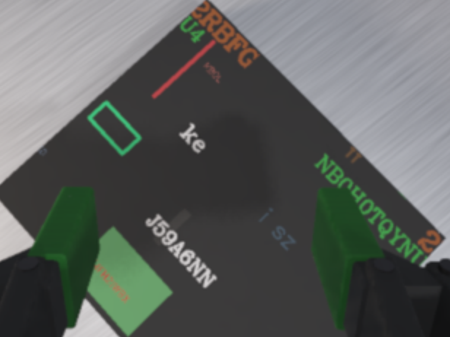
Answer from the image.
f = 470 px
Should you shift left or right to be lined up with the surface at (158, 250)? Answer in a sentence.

Pretty sure it's left.

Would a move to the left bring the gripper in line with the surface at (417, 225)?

no

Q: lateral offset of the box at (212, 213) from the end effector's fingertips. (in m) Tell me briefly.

For the box at (212, 213): 0.003 m to the right.

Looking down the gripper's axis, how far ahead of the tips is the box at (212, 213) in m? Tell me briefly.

Close to 0.060 m.

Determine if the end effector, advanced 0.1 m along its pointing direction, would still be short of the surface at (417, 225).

no

